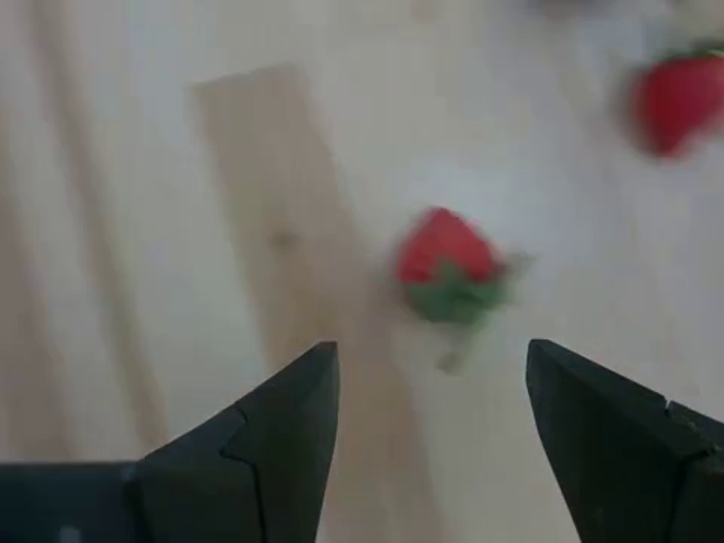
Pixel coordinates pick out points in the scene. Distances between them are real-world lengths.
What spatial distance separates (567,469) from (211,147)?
0.14 m

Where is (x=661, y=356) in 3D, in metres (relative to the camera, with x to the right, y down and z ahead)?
(0.104, 0.030, 0.164)

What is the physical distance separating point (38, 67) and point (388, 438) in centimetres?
16.3

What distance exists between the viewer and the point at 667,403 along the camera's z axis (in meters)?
0.07

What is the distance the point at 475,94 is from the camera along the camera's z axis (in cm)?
17.1

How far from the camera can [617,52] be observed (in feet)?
0.58

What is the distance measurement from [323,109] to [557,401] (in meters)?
0.12

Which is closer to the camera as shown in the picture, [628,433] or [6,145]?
[628,433]

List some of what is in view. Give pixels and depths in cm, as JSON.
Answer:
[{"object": "red strawberry", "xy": [445, 263], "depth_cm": 13.2}]

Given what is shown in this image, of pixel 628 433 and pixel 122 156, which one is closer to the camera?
pixel 628 433

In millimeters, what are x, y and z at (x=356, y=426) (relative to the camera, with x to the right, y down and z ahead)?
(-1, 49, 154)

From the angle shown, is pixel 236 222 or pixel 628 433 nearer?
pixel 628 433

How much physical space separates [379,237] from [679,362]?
113mm

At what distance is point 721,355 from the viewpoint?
16.5 centimetres

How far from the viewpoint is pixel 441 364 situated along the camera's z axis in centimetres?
15.8

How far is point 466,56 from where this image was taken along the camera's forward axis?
0.17 metres

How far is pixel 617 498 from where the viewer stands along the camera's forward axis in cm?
6.9

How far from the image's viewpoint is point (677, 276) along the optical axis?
0.17 metres
